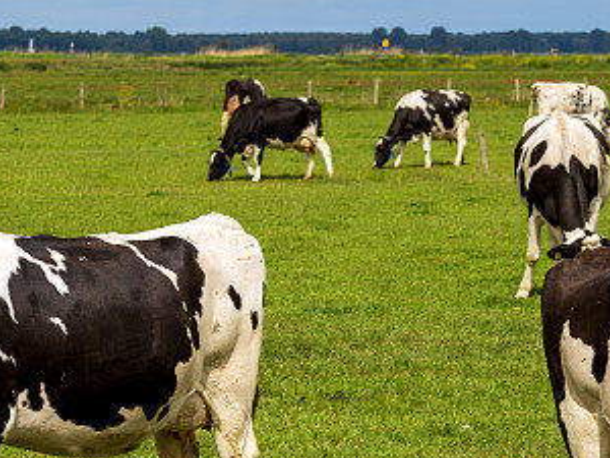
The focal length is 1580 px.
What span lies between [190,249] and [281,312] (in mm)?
9761

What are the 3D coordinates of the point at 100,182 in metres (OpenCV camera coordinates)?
(-4.67, -1.06, 36.77)

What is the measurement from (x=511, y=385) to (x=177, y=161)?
2647cm

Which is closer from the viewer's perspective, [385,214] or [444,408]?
[444,408]

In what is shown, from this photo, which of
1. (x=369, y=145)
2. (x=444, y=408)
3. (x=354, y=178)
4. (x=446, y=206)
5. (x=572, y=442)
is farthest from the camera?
(x=369, y=145)

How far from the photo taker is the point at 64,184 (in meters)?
36.2

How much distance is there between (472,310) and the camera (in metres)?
20.7

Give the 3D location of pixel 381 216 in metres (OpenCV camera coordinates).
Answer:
(1.49, -0.24, 30.93)

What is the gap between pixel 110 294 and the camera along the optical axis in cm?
1034

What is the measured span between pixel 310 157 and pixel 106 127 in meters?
15.3

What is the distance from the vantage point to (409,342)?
18.6 metres

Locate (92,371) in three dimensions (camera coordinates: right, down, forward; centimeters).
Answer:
(-135, 91, 1013)

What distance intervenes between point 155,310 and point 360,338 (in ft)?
28.0

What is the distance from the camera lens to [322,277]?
23444 millimetres

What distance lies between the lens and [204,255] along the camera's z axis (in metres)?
10.9

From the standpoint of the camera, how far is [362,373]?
17061 millimetres

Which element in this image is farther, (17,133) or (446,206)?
(17,133)

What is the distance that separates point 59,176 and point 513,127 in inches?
842

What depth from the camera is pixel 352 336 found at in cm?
1891

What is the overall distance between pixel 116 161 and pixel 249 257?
1217 inches

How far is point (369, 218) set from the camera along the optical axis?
3056cm

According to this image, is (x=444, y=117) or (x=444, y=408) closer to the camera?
(x=444, y=408)

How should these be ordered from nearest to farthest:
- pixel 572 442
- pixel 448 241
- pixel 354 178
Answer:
pixel 572 442 < pixel 448 241 < pixel 354 178
